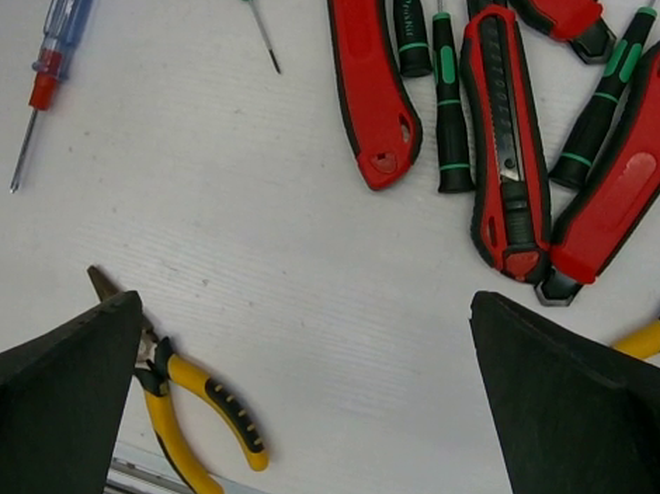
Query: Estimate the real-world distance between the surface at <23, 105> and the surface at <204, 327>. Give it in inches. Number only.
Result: 7.4
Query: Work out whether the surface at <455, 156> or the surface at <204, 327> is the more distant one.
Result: surface at <204, 327>
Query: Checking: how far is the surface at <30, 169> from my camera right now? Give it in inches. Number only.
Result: 13.7
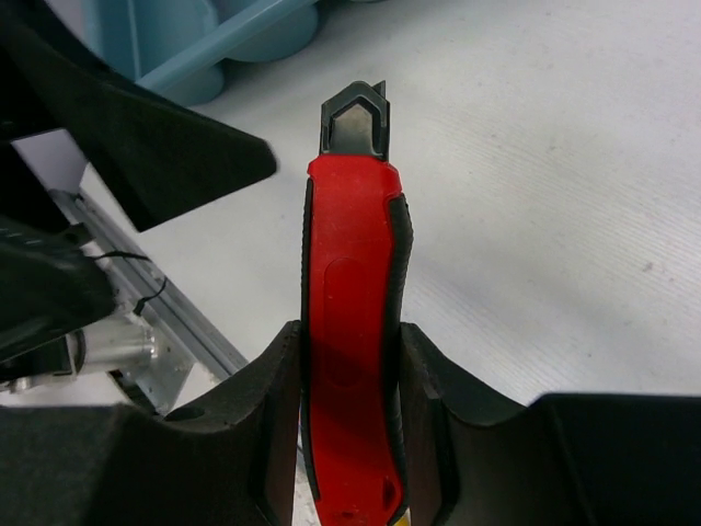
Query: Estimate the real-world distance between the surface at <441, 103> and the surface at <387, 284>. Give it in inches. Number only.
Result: 10.3
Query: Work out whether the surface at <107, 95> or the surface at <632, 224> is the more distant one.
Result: surface at <632, 224>
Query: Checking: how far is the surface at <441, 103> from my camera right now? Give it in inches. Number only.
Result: 13.5
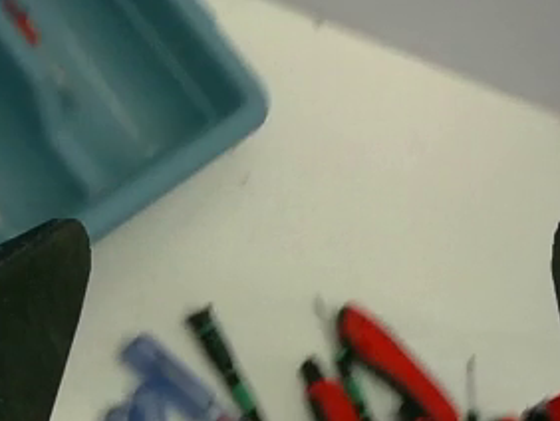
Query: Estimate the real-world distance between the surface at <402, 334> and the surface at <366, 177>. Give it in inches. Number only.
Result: 5.8
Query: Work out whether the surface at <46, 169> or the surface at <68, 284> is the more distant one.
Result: surface at <46, 169>
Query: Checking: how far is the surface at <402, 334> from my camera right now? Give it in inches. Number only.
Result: 26.3
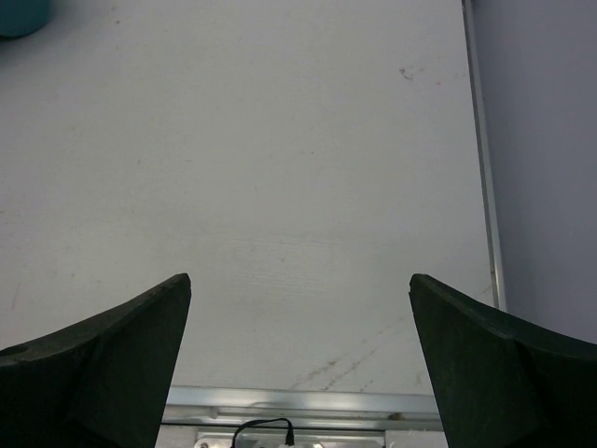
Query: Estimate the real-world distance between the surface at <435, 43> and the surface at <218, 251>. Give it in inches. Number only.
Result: 18.2
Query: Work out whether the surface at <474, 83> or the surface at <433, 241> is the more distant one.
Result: surface at <474, 83>
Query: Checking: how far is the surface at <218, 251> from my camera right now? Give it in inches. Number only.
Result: 17.8
